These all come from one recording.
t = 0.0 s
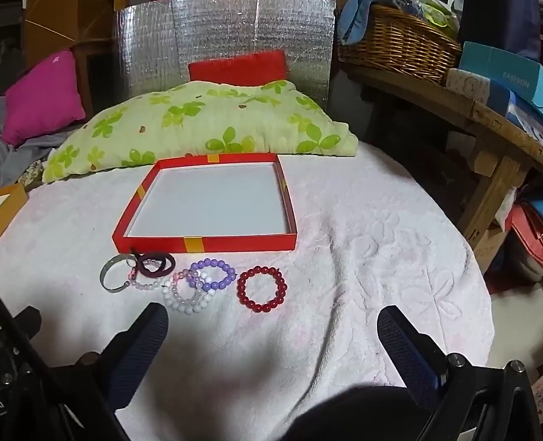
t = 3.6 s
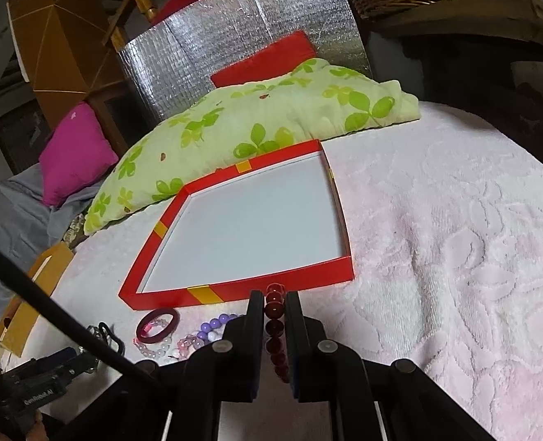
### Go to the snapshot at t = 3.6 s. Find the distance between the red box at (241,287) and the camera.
21.7 centimeters

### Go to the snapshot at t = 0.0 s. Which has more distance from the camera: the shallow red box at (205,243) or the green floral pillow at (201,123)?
the green floral pillow

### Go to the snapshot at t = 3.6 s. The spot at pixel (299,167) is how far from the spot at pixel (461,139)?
28.7 centimeters

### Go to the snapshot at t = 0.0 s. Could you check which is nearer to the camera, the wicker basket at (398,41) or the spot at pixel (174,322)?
the spot at pixel (174,322)

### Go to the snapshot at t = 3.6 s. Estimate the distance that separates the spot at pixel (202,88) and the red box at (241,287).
102.6 centimeters

